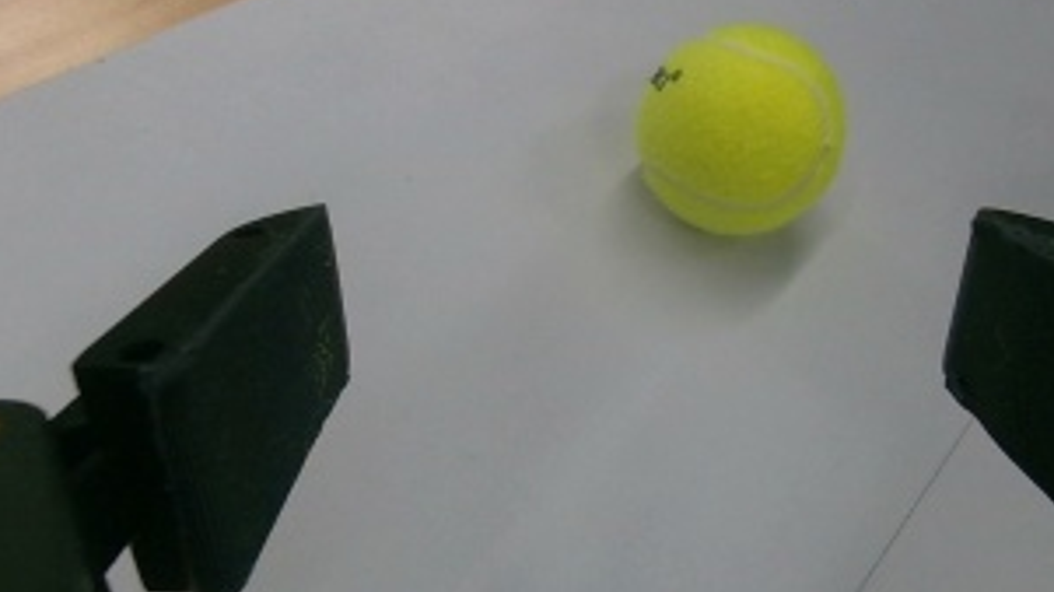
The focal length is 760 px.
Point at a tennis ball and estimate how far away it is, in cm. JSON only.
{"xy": [740, 124], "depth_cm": 21.9}
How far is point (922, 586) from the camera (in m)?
0.21
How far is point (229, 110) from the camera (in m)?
0.26
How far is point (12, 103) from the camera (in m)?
0.25
